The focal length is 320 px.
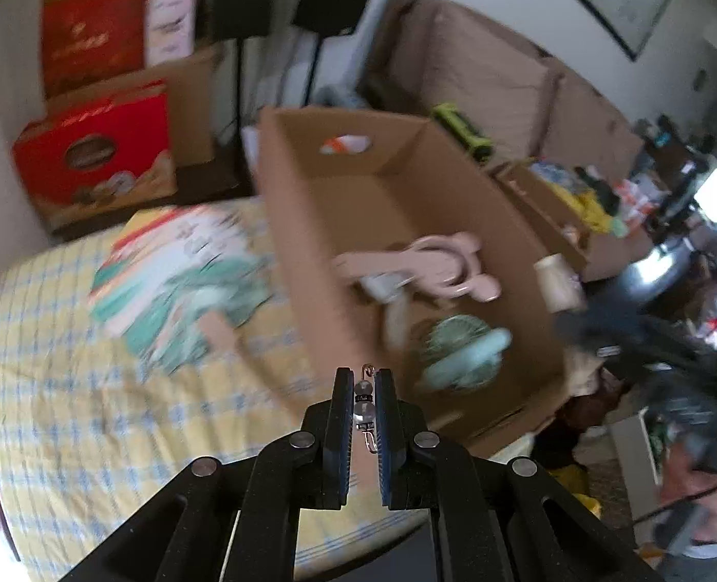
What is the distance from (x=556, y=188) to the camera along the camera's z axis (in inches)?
35.97

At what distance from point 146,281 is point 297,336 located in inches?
6.74

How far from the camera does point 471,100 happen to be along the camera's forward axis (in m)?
0.779

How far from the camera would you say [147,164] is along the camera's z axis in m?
0.480

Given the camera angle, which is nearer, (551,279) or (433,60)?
(551,279)

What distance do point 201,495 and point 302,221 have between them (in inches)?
7.87

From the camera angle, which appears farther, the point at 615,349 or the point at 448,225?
the point at 448,225

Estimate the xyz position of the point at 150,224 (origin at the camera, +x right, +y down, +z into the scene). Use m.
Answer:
(-0.242, -0.079, 0.307)

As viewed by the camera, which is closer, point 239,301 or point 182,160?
point 239,301

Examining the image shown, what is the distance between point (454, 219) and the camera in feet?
1.313

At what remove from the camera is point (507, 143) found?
921 mm

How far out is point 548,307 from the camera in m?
0.294

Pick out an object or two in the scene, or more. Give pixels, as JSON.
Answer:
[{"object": "yellow checked tablecloth", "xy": [82, 403]}]

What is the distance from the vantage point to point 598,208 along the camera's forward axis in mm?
955

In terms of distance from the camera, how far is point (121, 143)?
40.9 cm

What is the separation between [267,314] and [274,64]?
35.83 inches

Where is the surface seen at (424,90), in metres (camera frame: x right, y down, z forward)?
(0.190, -0.589, 0.782)

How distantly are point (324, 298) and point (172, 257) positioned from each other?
7.90 inches
